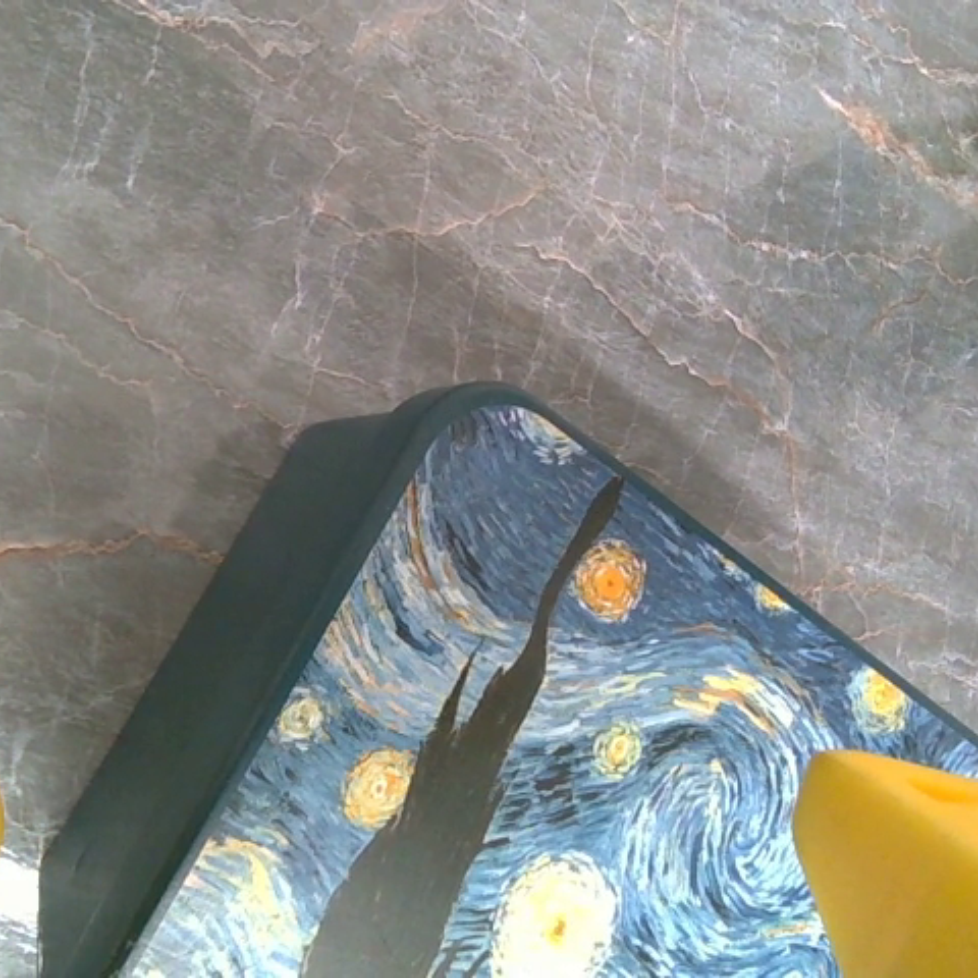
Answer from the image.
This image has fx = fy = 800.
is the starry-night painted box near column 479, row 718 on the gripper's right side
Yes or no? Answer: Yes
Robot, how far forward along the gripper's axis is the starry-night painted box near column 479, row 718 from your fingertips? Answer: That'd be 2.2 cm.
